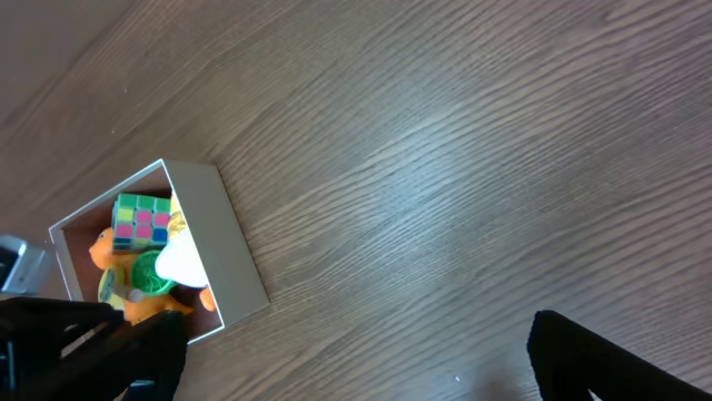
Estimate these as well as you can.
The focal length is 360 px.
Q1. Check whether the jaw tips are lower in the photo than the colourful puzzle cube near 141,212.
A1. Yes.

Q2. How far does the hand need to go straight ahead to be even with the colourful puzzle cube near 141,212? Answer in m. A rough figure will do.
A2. About 0.31 m.

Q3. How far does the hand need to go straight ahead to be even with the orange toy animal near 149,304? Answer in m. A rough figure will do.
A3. About 0.27 m.

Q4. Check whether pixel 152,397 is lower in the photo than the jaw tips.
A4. Yes.

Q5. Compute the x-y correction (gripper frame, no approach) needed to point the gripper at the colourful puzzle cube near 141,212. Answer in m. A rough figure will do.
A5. Left: 0.25 m; down: 0.12 m.

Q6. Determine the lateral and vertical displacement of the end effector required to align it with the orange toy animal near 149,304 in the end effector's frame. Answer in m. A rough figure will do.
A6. Left: 0.25 m; down: 0.23 m.

